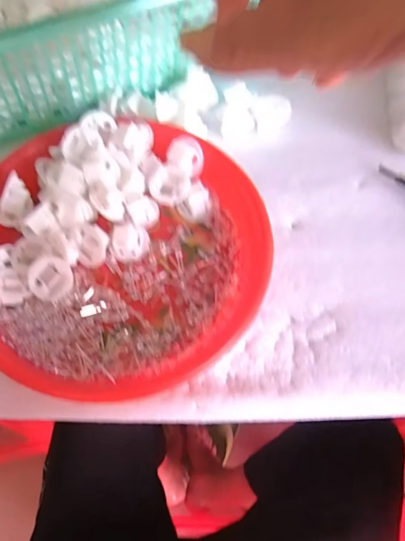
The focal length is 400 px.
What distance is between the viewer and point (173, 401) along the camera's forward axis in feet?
0.921

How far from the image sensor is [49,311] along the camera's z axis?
11.44 inches

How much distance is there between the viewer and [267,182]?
375 millimetres

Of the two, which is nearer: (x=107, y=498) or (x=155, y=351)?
(x=155, y=351)

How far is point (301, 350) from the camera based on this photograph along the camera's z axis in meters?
0.306

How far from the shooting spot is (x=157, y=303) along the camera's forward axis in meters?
0.307

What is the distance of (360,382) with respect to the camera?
0.962 feet

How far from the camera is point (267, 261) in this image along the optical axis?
305 millimetres

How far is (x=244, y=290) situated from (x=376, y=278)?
104 mm

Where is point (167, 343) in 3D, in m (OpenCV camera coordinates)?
(-0.026, 0.055, 0.290)

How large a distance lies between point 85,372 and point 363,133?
31.6 centimetres

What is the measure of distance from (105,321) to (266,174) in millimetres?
190

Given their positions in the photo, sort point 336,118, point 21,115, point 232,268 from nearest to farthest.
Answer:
point 232,268
point 21,115
point 336,118

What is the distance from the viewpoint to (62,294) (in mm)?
295

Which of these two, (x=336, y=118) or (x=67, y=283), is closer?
(x=67, y=283)

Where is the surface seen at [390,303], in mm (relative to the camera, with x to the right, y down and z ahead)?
(138, 29, 326)

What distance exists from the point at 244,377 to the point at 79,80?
0.925 feet

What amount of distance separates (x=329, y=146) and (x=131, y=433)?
38.3 centimetres

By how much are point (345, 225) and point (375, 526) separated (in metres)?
0.345

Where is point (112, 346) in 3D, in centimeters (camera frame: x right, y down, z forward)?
(-6.7, 5.7, 28.7)

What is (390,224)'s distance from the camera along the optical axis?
0.362m

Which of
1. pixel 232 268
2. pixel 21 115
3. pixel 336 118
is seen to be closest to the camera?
pixel 232 268

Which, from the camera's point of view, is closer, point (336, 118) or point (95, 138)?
point (95, 138)
